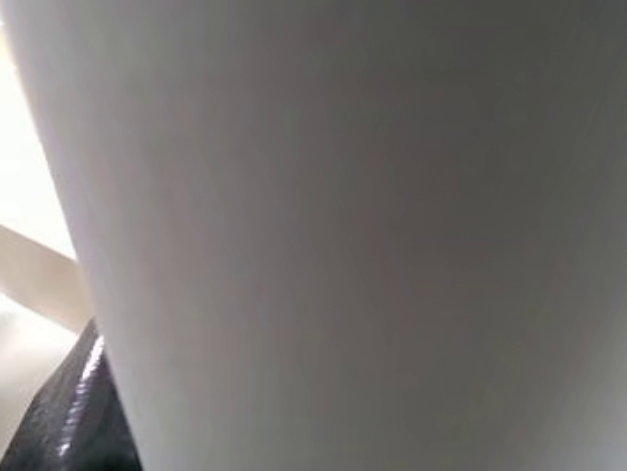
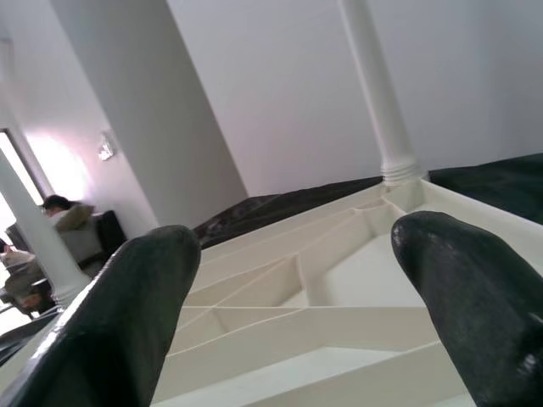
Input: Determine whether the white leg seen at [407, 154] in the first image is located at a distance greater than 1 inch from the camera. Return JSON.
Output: {"result": true}
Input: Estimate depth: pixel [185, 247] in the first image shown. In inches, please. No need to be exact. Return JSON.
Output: {"result_in": 2}
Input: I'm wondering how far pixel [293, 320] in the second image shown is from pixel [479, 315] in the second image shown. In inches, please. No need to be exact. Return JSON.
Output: {"result_in": 7}
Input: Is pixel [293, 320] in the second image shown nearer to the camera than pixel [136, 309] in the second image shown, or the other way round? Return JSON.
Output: {"result": "pixel [136, 309] in the second image shown"}
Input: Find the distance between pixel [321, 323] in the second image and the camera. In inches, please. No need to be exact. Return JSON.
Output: {"result_in": 9}
